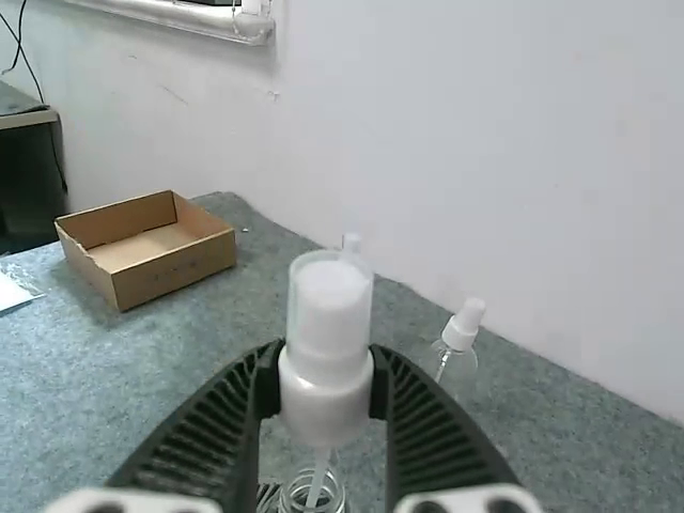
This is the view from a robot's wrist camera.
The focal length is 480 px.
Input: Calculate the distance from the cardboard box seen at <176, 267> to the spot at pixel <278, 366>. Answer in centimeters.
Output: 43.2 centimeters
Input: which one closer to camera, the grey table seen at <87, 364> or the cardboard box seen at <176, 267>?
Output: The grey table
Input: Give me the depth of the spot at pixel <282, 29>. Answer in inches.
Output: 22.0 inches
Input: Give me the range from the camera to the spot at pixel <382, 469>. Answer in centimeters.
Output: 36.0 centimeters
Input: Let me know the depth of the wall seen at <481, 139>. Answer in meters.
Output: 0.445 meters
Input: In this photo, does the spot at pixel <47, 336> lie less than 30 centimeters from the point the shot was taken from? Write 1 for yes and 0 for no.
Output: 0
